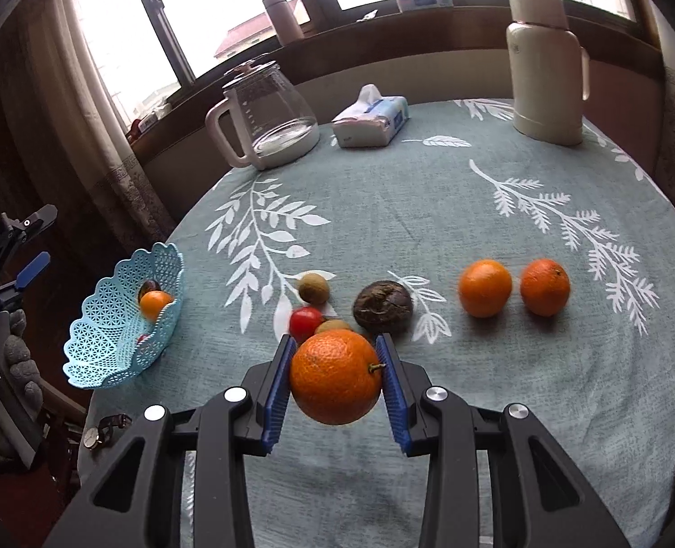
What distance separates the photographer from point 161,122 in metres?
0.712

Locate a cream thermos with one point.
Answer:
(548,60)

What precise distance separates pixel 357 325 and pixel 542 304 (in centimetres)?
13.8

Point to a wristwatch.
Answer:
[102,431]

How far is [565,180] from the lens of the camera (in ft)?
0.746

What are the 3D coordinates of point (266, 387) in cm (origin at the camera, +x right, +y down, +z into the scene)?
(-2.3, 3.7, 8.3)

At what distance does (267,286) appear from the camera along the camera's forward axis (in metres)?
0.270

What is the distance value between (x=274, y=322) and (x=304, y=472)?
13.1 centimetres

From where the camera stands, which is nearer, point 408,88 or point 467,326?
point 467,326

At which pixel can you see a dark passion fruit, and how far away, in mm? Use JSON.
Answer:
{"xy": [382, 306], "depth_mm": 188}

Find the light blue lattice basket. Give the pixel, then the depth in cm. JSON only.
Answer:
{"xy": [113, 334], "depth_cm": 28.5}

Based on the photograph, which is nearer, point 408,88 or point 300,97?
point 300,97

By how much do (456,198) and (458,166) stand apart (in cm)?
6.4

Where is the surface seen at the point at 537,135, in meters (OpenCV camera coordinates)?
(0.298, -0.205, 0.295)

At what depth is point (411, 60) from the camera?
49.0 cm

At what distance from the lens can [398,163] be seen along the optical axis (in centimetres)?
33.6

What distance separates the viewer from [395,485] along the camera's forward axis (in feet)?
0.398

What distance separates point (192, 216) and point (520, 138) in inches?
21.86

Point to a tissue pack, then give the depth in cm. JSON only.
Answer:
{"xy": [370, 118], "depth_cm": 37.4}

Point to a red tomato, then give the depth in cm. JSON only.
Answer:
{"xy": [306, 323], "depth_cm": 20.1}

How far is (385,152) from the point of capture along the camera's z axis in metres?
0.369

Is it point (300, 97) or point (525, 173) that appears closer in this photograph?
point (525, 173)

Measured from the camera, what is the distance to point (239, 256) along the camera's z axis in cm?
32.1
